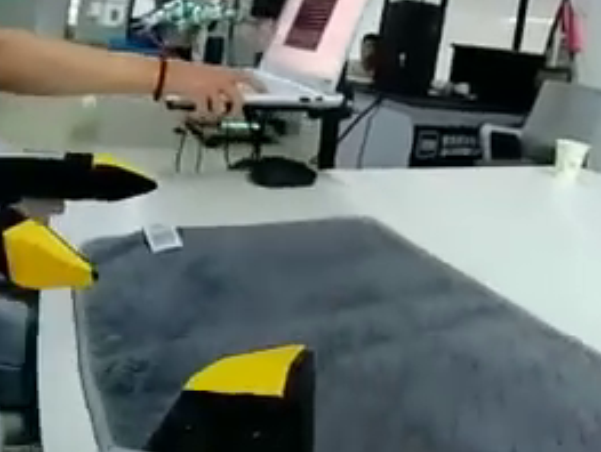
(1) Which has the lower depth value, the laptop at pixel (289, 37) or the small white tag at pixel (163, 238)?
Solution: the small white tag
(2) Please compare the towel at pixel (437, 368) and point (423, 206) and say which is nearer to the camera.
Solution: the towel at pixel (437, 368)
(3) Say the depth of point (234, 295).
Solution: 15.2 inches
(4) how much farther is point (483, 160) compared to point (423, 416)
Solution: 85.7 inches
(5) Can you tell if point (554, 115) is more than 70 inches away from the camera? Yes or no?
Solution: yes
(6) Nearer to camera: point (289, 361), or point (375, 92)?
Solution: point (289, 361)
(7) how far is it the small white tag at pixel (163, 238) to the laptop at pixel (289, 37)
Solution: 21.9 inches
